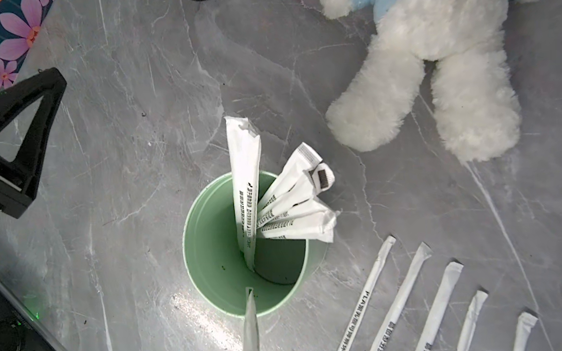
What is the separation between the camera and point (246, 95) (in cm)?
42.8

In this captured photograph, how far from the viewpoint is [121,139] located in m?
0.457

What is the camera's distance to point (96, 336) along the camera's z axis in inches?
16.54

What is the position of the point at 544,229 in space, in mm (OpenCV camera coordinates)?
(253, 50, 349)

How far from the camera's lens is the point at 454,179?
0.369m

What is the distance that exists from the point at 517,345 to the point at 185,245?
328 millimetres

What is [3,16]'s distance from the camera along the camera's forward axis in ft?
1.705

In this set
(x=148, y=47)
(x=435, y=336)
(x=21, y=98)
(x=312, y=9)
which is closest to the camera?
(x=21, y=98)

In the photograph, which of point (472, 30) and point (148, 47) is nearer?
point (472, 30)

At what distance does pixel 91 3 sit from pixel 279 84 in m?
0.352

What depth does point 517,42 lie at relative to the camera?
1.241 ft

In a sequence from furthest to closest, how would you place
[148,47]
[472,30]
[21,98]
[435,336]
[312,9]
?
[148,47], [312,9], [435,336], [472,30], [21,98]

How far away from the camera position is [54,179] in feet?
1.547

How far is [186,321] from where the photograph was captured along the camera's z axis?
40.0 centimetres

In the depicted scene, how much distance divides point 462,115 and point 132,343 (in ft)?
1.513

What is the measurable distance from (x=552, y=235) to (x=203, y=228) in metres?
0.335

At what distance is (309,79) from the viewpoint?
1.362ft

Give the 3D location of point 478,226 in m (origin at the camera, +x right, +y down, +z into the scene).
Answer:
(0.198, 0.050, 0.359)

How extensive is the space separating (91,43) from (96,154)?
170 mm

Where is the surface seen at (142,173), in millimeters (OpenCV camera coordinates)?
(-199, -3, 442)

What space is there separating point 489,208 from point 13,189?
415 millimetres

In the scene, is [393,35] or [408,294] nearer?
[393,35]
